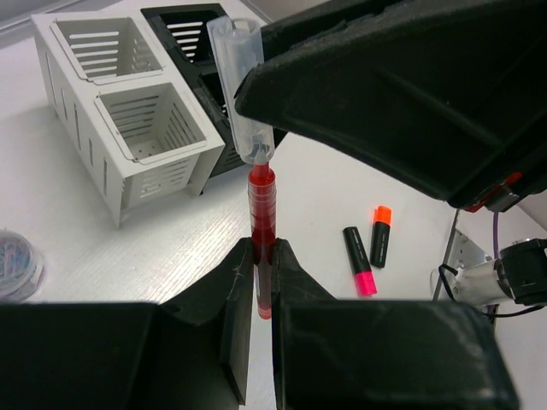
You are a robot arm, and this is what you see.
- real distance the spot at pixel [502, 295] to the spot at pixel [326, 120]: 0.54 m
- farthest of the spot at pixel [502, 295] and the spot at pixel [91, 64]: The spot at pixel [502, 295]
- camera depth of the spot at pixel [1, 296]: 0.28 m
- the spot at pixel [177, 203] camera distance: 0.43 m
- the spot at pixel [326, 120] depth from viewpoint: 0.09 m
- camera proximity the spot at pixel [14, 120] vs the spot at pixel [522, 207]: The spot at pixel [14, 120]
